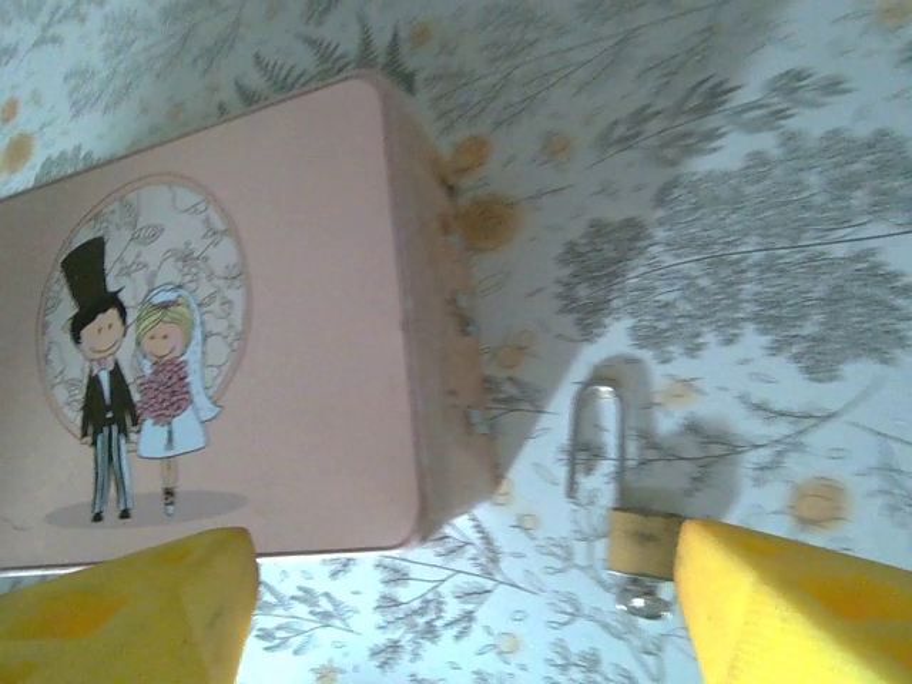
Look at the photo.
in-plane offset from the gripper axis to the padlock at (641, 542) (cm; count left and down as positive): (-7.3, 9.7)
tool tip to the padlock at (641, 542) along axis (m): 0.099
